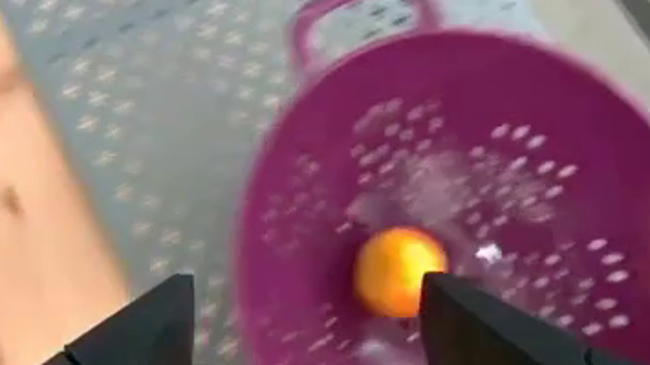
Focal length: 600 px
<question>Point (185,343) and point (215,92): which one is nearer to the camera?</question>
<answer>Point (185,343).</answer>
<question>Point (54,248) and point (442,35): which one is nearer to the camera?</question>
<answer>Point (442,35).</answer>
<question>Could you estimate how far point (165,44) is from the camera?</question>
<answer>24.9 cm.</answer>
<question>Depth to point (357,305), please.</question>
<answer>21.8 cm.</answer>
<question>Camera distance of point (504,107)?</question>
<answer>22.1 cm.</answer>
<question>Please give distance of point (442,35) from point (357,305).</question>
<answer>9.7 cm.</answer>
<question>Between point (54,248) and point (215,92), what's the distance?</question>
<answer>16.8 cm.</answer>
